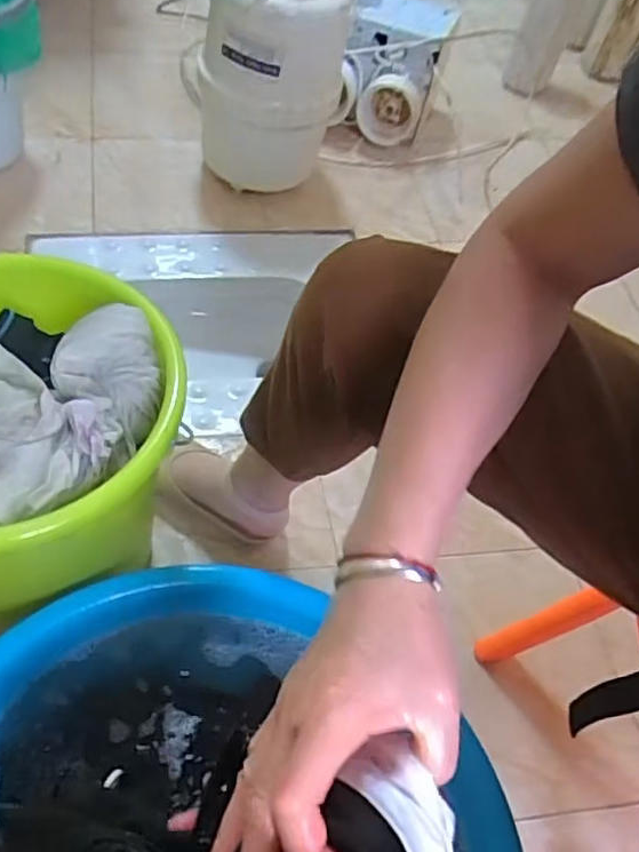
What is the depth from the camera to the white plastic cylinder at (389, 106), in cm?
133.1
